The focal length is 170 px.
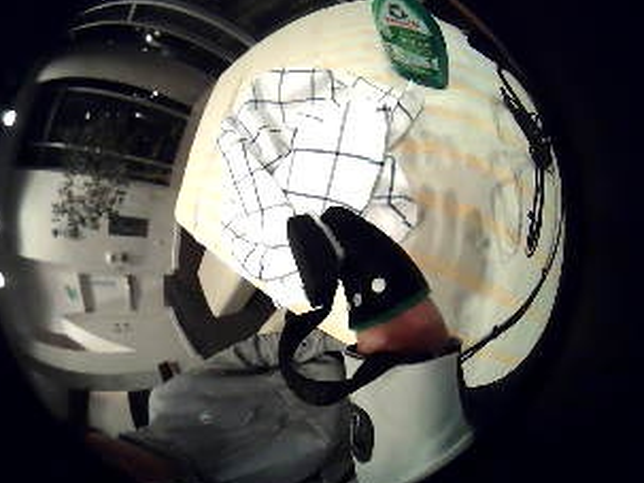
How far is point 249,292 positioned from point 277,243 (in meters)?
0.949

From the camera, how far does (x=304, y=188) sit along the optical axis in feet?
0.662

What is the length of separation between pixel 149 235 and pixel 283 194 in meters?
3.619

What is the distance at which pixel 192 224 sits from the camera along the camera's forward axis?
48.5 centimetres

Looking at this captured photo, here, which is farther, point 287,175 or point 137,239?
point 137,239

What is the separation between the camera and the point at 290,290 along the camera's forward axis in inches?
9.07

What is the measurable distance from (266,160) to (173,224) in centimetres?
366.7

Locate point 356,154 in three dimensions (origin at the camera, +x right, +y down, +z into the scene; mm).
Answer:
(40, -93, 166)

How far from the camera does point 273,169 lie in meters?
0.234

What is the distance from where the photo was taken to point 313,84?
18.5cm

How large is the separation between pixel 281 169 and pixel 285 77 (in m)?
0.163

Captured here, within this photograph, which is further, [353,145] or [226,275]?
[226,275]

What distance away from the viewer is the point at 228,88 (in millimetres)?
433

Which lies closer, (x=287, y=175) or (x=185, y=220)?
(x=287, y=175)

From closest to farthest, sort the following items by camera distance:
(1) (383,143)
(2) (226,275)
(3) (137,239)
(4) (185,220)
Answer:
(1) (383,143), (4) (185,220), (2) (226,275), (3) (137,239)

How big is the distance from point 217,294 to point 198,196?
72.3 centimetres

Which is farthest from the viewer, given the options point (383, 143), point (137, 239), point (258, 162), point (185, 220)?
point (137, 239)

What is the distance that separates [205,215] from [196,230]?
0.092 m

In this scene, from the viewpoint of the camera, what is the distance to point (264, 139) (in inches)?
8.70

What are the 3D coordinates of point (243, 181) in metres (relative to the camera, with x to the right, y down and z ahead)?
(-0.122, -0.095, 0.229)

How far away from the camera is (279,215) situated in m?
0.209

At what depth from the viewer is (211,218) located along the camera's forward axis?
15.53 inches

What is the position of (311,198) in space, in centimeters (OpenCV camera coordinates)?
(-1.2, -5.4, 20.3)
